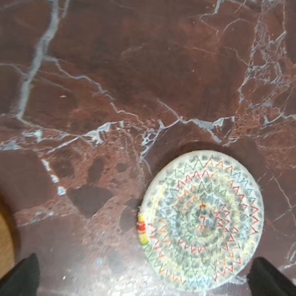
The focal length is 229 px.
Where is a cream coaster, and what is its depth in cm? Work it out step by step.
Location: (201, 220)
Edge pixels: (171, 161), (231, 280)
Size in pixels = sqrt((231 - 171)**2 + (280 - 161)**2) = 133 px
Actual size ~ 10.9 cm
Distance = focal length * actual size / size in pixels = 229 * 10.9 / 133 = 18.8 cm
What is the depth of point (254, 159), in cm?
19.1
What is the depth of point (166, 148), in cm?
17.6
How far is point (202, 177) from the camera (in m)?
0.176
